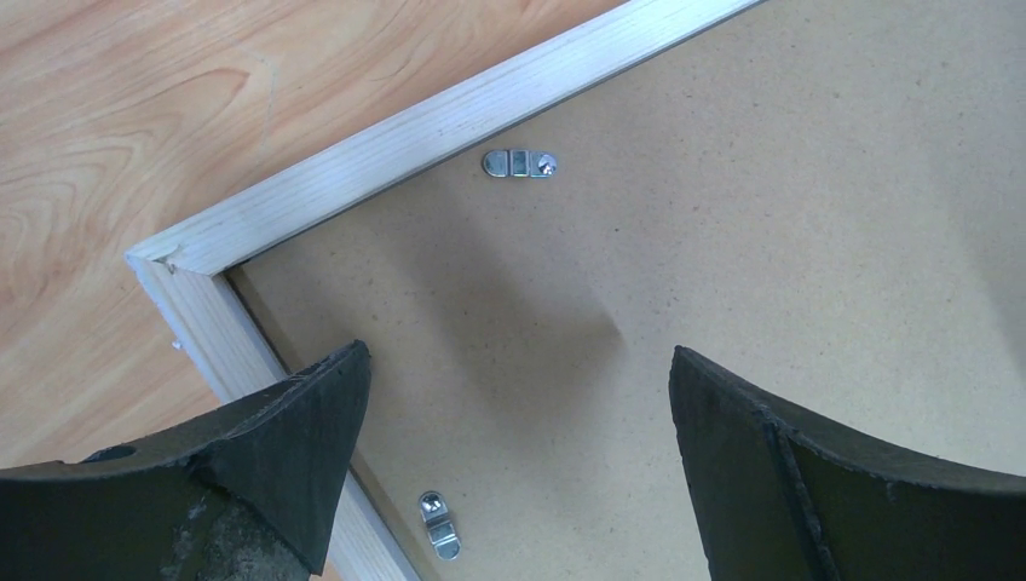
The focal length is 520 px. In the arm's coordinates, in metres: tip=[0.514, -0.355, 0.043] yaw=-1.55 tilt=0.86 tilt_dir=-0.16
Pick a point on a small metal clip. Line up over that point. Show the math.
Small metal clip: at (507, 162)
Spot straight below the gripper: (502, 344)
Gap right in the image ≈ 0.000 m
Gap up in the image ≈ 0.058 m
Image right, in the arm's axes = (cos(yaw), sin(yaw)) = (cos(-1.55), sin(-1.55)) = (0.021, -1.000)
Image up, in the arm's axes = (-sin(yaw), cos(yaw)) = (1.000, 0.021)
Move = gap right · image right + gap up · image up = 0.000 · (0.021, -1.000) + 0.058 · (1.000, 0.021) = (0.058, 0.001) m
Goal = tip + move = (0.514, -0.355) + (0.058, 0.001) = (0.572, -0.354) m
Distance to move = √(0.058² + 0.001²) = 0.058 m
Lined up before the move (within 0.02 m)? 0.058 ≥ 0.02, so no
